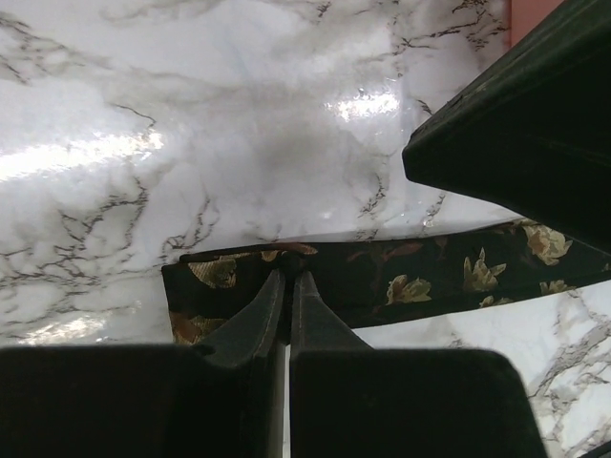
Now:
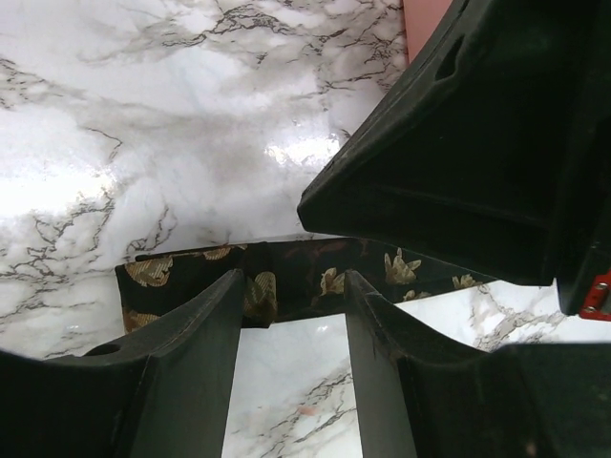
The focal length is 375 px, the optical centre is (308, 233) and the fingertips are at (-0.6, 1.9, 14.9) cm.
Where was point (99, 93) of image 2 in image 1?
[128, 61]
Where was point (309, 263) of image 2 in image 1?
[375, 269]
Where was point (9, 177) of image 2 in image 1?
[29, 166]
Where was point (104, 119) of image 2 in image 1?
[134, 94]
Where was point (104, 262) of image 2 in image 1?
[138, 262]
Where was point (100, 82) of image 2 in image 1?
[128, 47]
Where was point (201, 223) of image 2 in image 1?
[248, 217]
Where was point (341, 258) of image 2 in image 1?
[413, 263]
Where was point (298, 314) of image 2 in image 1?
[359, 321]
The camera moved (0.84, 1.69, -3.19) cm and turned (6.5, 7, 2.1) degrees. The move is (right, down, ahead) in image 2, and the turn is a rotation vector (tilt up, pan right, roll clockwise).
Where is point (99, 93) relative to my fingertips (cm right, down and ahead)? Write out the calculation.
In image 1: (128, 61)
Lens distortion: small
Without the rotation = (128, 61) rotated by (-6.5, -7, -2.1) degrees = (72, 108)
Disparity in x = 72 - 99 = -27 px
Pixels from centre = 72 - 308 = -236 px
Depth = (focal length · move right - pixels from centre · move ahead) / disparity = (375 · 0.84 - (-236) · (-3.19)) / (-27) = (315 - 752.84) / (-27) = -437.84 / (-27) = 16.2 cm
Right of the camera = (x - centre x) · depth / focal length = (99 - 308) · 16.2 / 375 = -9.0 cm
Down from the camera = (y - centre y) · depth / focal length = (93 - 233) · 16.2 / 375 = -6.0 cm
From the fingertips = (right, down, depth) - fingertips = (-9.0, -6.0, 16.2) - (-0.6, 1.9, 14.9) = (-8.4, -7.9, 1.3) cm
Between the fingers? no
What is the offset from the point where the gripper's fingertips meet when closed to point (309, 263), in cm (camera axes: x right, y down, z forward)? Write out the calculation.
In image 1: (375, 269)
Lens distortion: small
Without the rotation = (375, 269) rotated by (-6.5, -7, -2.1) degrees = (331, 310)
Disparity in y = 310 - 263 = 47 px
Pixels from centre = 310 - 233 = 77 px
Depth = (focal length · move down - pixels from centre · move ahead) / disparity = (375 · 1.69 - 77 · (-3.19)) / 47 = (633.75 - (-245.63)) / 47 = 879.38 / 47 = 18.7 cm
Right of the camera = (x - centre x) · depth / focal length = (309 - 308) · 18.7 / 375 = 0.0 cm
Down from the camera = (y - centre y) · depth / focal length = (263 - 233) · 18.7 / 375 = 1.5 cm
From the fingertips = (right, down, depth) - fingertips = (0.0, 1.5, 18.7) - (-0.6, 1.9, 14.9) = (0.6, -0.4, 3.8) cm
Between the fingers? no
